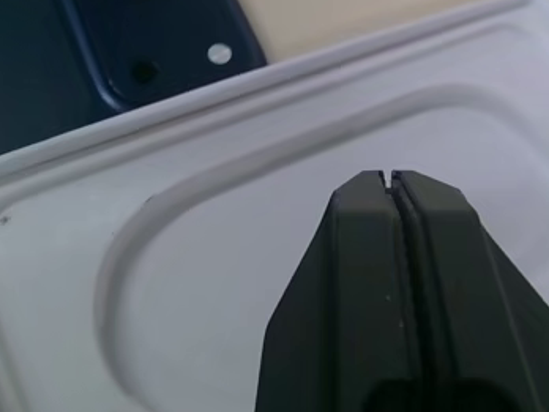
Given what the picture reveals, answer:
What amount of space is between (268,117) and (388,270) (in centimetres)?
8.1

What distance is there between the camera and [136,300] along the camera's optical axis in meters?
0.123

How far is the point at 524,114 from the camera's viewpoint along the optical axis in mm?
154

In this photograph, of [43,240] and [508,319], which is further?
[43,240]

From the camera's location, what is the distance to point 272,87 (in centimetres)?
14.7

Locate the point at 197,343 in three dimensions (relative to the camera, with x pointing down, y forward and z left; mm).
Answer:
(25, 121, 14)

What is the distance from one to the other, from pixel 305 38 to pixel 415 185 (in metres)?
0.093

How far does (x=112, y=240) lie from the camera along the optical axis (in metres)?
0.125

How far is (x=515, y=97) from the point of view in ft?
0.513

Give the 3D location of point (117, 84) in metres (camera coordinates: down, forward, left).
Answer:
(-0.029, 0.148, 0.037)

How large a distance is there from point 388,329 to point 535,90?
0.125 meters

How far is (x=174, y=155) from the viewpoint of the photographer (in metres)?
0.135

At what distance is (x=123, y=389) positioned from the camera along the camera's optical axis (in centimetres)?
11.6

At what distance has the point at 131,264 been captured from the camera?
12.5cm

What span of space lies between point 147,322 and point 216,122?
0.147ft

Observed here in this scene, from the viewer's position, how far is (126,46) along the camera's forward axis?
153mm

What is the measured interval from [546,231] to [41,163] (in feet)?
0.375

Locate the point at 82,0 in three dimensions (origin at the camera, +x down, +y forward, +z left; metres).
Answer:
(-0.051, 0.156, 0.048)

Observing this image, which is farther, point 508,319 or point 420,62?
point 420,62

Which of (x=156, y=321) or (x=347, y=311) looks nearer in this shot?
(x=347, y=311)
